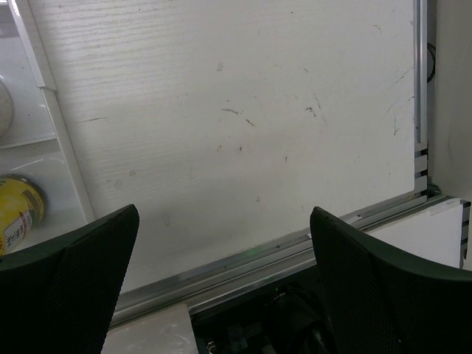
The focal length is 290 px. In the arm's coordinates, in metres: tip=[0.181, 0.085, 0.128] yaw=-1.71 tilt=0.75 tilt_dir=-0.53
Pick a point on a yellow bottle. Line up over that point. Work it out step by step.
Yellow bottle: at (16, 212)
Where the gripper would land: (184, 173)
Offset right in the picture: about -0.112 m
Offset up in the picture: about -0.008 m
Picture right, in the arm's axes = (cos(yaw), sin(yaw)) = (cos(-1.71), sin(-1.71)) = (-0.139, -0.990)
Picture up, in the arm's axes = (-sin(yaw), cos(yaw)) = (0.990, -0.139)
Move = offset right * picture right + offset up * picture up = -0.112 * (-0.139, -0.990) + (-0.008) * (0.990, -0.139) = (0.008, 0.112) m
Goal = tip + move = (0.181, 0.085) + (0.008, 0.112) = (0.189, 0.197) m
Length of the move = sqrt(0.008^2 + 0.112^2) = 0.112 m
Lined up to begin with (within 0.02 m)? 0.112 >= 0.02, so no
